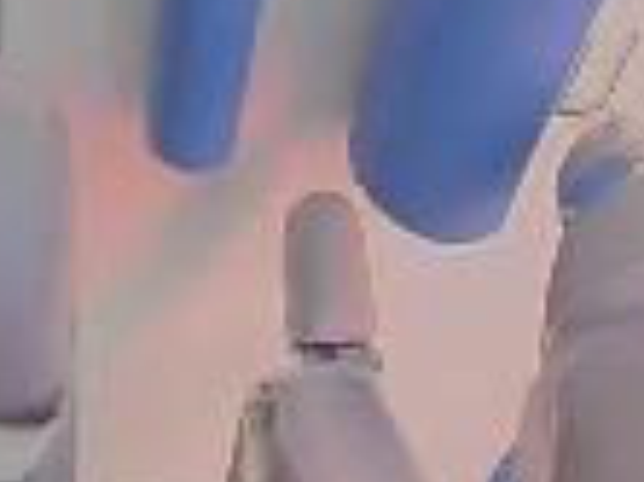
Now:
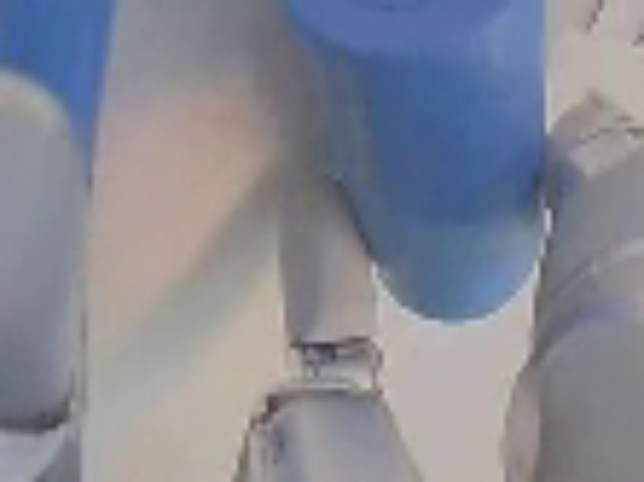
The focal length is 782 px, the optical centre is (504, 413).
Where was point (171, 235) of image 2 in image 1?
[295, 136]
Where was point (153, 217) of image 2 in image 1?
[282, 120]
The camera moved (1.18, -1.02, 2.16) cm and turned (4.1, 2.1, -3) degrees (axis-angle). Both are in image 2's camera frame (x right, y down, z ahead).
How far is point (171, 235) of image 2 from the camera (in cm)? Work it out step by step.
In image 1: (295, 136)
Lens distortion: too large to triangulate
Depth by eye ≈ 11.8 cm
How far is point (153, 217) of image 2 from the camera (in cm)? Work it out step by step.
In image 1: (282, 120)
Lens distortion: too large to triangulate
Depth by eye ≈ 11.3 cm
